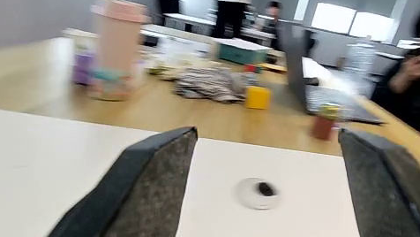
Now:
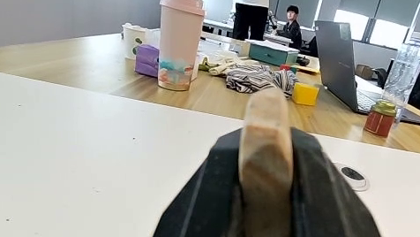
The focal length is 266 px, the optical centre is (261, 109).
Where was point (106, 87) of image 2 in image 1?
[31, 100]
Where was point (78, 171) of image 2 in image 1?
out of view
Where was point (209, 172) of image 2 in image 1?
on the gripper
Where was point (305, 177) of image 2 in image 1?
on the gripper
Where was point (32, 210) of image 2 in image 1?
out of view
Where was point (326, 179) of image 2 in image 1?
on the gripper
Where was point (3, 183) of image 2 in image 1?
out of view
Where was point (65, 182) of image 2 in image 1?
out of view
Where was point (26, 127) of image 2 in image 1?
out of view
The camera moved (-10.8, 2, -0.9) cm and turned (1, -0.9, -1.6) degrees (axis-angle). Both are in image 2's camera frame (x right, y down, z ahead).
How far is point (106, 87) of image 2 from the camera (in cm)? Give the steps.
In image 1: (31, 100)
Lens distortion: small
Corrected for the turn = (31, 100) rotated by (-1, 0.9, 1.6) degrees = (39, 98)
Parallax in x = 39 − 106 = -67 px
Pixels from centre = 39 − 261 = -222 px
Depth = (focal length × move right − pixels from centre × move ahead) / parallax = (266 × (-10.8) − (-222) × (-0.9)) / (-67) = (-2872.8 − 199.8) / (-67) = -3072.6 / (-67) = 45.9 cm
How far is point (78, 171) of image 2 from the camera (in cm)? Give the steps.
In image 1: out of view, so can't triangulate
Estimated depth ≈ 23.6 cm
